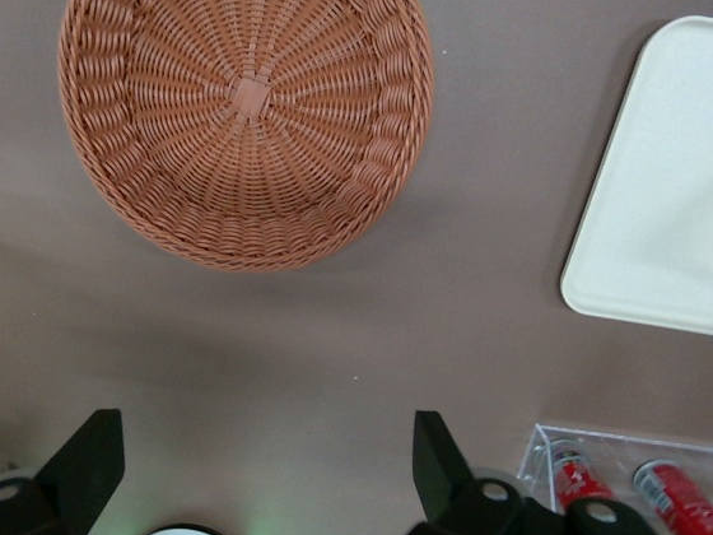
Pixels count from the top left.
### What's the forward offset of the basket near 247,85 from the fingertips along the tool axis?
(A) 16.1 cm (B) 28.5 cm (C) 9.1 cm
(B)

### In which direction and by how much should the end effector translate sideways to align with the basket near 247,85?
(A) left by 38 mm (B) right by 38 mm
(A)

